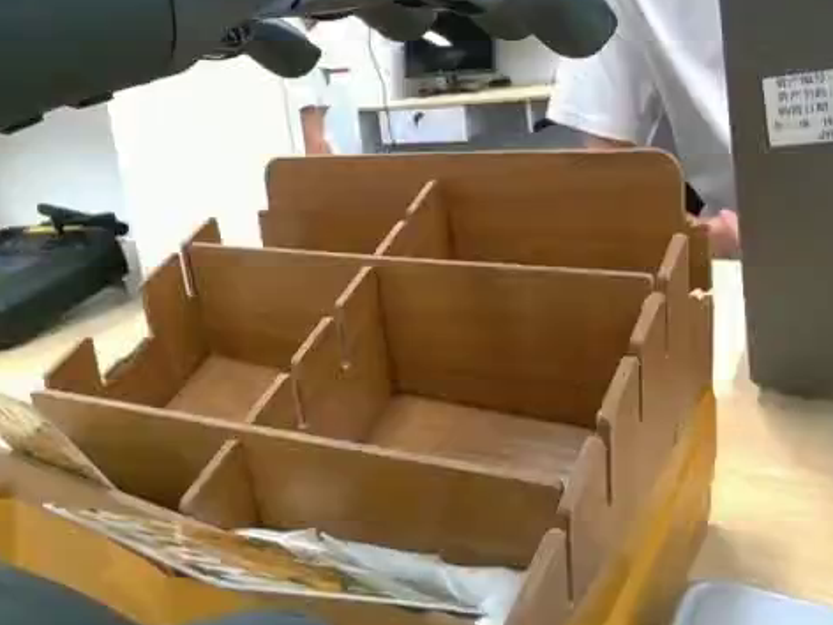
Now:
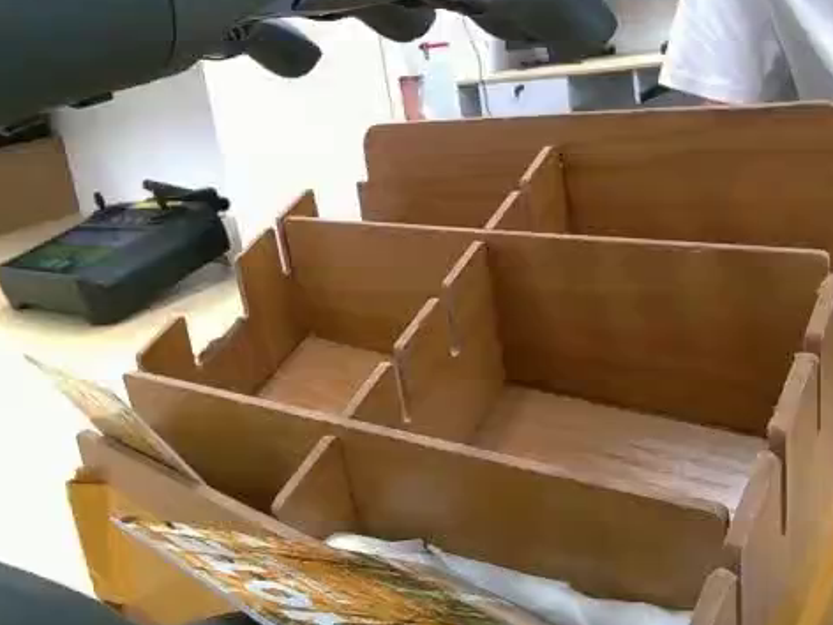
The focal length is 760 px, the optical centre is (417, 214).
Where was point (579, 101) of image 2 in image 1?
[476, 130]
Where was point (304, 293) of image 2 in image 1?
[207, 315]
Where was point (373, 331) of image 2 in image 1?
[271, 348]
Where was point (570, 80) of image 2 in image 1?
[467, 109]
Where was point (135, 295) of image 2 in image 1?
[29, 320]
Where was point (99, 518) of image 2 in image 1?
[6, 531]
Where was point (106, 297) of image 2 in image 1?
out of view
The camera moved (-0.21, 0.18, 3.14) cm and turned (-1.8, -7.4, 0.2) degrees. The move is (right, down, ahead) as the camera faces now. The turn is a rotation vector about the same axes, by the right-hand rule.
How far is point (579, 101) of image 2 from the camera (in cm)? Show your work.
In image 1: (476, 130)
Lens distortion: small
With the camera's turn undone = (476, 130) rotated by (1.8, 7.4, -0.2) degrees = (576, 104)
Shift in x = 576 - 579 = -3 px, too small to triangulate
Depth by eye: about 281.2 cm
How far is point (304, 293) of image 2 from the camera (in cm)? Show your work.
In image 1: (207, 315)
Lens distortion: small
With the camera's turn undone = (207, 315) rotated by (1.8, 7.4, -0.2) degrees = (310, 289)
Shift in x = 310 - 304 = 6 px, too small to triangulate
Depth by eye: about 32.8 cm
